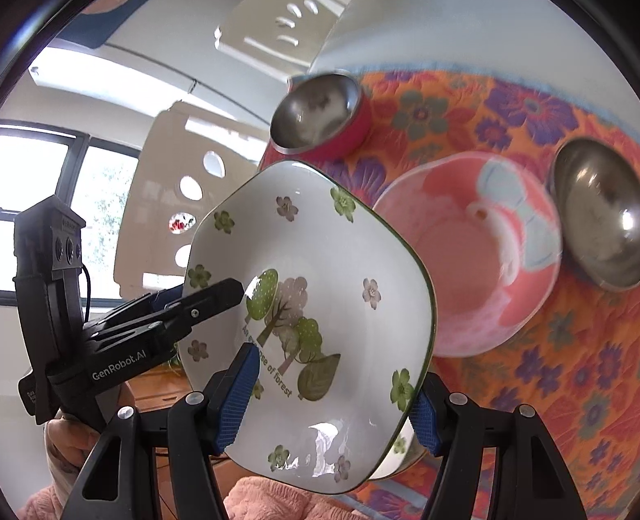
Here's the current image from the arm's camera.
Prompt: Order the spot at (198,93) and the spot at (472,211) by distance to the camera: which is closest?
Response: spot at (472,211)

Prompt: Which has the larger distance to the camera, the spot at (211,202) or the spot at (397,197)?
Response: spot at (211,202)

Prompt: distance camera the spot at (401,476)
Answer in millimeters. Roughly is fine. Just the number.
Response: 182

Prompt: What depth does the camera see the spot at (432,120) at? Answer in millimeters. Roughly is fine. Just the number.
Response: 224

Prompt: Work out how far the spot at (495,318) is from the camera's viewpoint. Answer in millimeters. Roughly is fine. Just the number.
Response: 150

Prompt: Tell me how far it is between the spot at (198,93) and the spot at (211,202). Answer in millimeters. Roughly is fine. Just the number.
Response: 649

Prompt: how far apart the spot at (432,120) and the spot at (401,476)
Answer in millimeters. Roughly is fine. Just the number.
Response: 382

